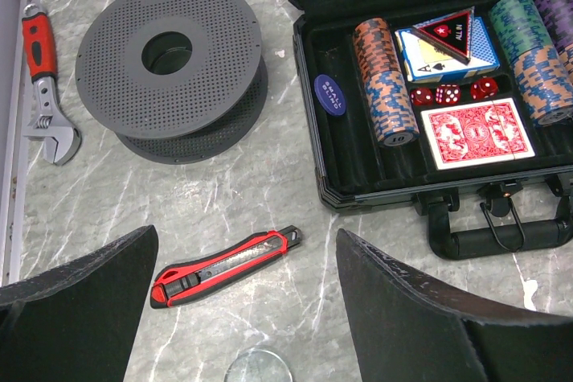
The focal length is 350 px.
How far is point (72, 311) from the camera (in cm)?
8.3
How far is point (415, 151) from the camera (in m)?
0.344
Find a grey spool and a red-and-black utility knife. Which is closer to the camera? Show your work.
Grey spool: pixel (169, 58), depth ≈ 38.5 cm
Red-and-black utility knife: pixel (188, 281), depth ≈ 33.5 cm
Depths: 33.5 < 38.5
Answer: red-and-black utility knife
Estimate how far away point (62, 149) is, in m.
0.399
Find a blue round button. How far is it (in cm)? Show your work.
Position in the image: (327, 90)
Endpoints: (318, 76), (341, 115)
Apparent size = √((341 - 318)² + (115 - 76)²) = 45 px
Physical size ≈ 4.6 cm
Depth = focal length × physical size / apparent size = 350 × 4.6 / 45 = 35.8 cm
